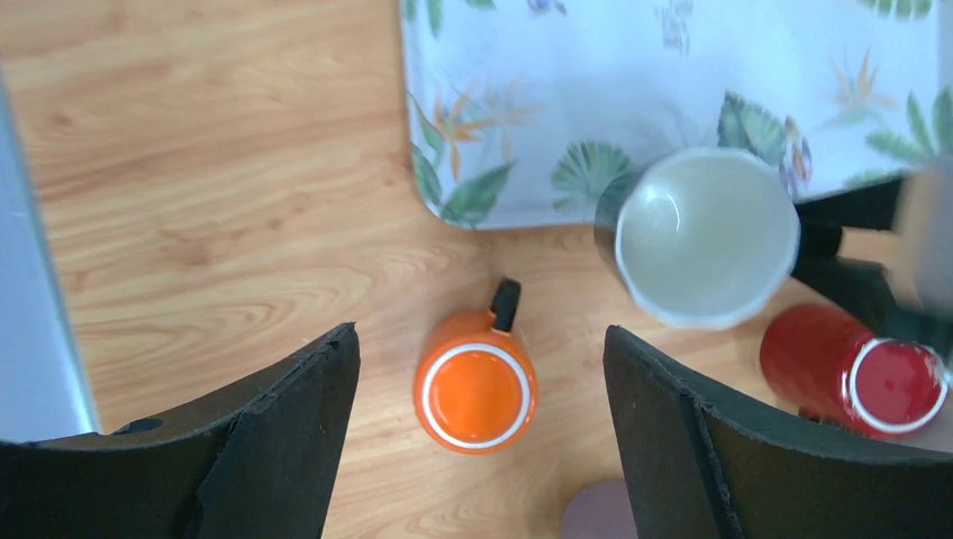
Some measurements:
Query: fingers to the orange mug how far
Result: about 175mm
Query: Is the leaf-printed tray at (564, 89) less than 500mm from where the fingers end?
Result: yes
